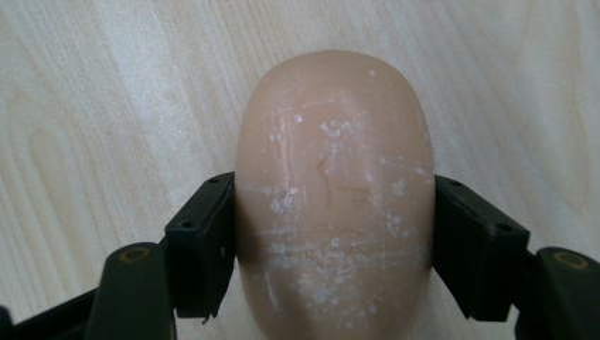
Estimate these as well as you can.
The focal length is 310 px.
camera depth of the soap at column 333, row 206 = 6.8 cm
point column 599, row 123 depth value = 10.4 cm
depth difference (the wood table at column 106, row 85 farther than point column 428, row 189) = 3.2 cm
